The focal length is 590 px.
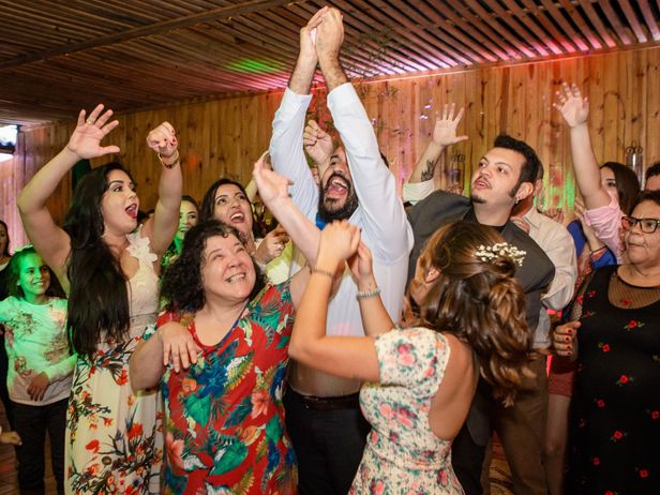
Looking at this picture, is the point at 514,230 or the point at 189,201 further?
the point at 189,201

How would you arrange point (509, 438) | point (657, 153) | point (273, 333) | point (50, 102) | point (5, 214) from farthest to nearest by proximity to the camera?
point (5, 214) → point (50, 102) → point (657, 153) → point (509, 438) → point (273, 333)

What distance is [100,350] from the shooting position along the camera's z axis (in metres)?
2.34

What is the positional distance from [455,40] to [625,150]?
1.81 meters

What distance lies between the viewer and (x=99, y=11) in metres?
4.52

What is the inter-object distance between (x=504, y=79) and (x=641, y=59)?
120 centimetres

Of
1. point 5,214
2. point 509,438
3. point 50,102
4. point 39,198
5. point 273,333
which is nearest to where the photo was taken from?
point 273,333

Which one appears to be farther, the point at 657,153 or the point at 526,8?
the point at 657,153

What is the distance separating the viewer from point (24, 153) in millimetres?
9530

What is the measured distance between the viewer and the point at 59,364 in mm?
3044

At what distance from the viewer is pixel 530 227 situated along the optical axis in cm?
302

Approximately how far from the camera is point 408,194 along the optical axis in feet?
10.4

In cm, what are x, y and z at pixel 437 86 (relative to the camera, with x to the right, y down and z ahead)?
(112, -168, 618)

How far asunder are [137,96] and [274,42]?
294 centimetres

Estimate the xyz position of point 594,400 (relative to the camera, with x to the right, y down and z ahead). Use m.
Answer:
(1.05, 0.61, 2.35)

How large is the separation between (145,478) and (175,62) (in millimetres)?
4663

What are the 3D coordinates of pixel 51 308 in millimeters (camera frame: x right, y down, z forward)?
(-1497, 326, 3208)

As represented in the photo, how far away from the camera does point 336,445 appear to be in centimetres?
203

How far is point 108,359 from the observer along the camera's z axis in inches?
91.5

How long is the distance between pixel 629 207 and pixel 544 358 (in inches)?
40.6

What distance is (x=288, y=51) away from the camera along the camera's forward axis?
560cm

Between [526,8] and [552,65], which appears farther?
[552,65]

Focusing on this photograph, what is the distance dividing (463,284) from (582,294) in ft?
3.76
